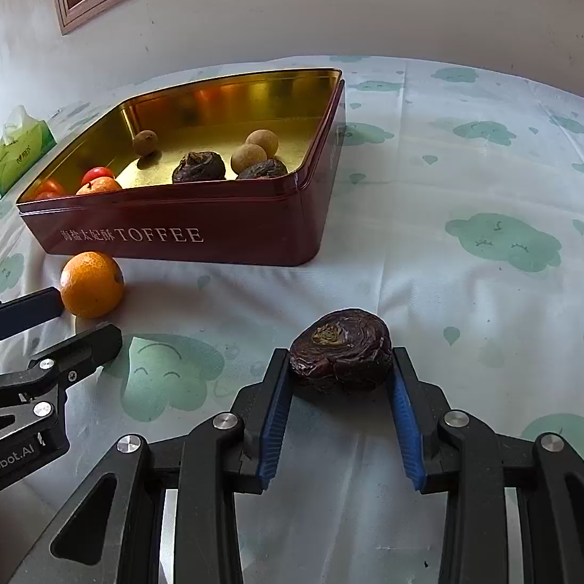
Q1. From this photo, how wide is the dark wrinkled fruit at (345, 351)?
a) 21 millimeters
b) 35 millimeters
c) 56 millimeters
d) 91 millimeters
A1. b

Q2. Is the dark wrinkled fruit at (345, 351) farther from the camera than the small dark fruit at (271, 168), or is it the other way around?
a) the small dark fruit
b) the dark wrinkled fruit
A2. a

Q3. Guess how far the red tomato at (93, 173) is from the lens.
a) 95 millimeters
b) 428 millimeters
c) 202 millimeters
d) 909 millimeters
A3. c

